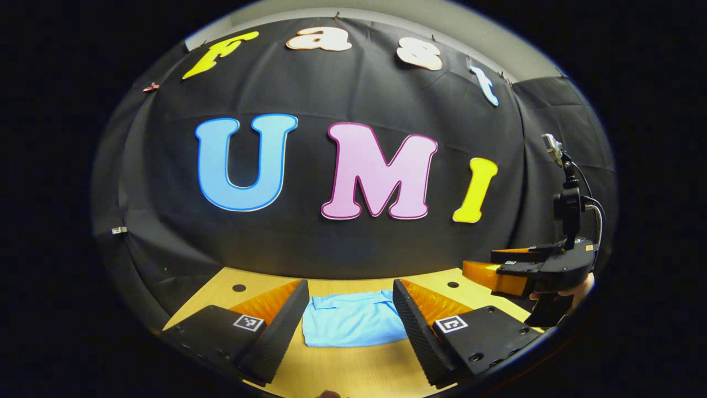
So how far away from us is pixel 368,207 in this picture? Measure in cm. 52.0
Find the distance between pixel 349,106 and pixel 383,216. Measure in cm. 39.4
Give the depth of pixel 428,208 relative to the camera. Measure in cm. 56.0
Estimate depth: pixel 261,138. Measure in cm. 41.7
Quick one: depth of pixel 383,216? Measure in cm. 54.0
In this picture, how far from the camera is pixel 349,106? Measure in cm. 44.2
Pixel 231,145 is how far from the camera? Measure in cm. 40.2
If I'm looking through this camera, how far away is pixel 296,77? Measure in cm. 38.9
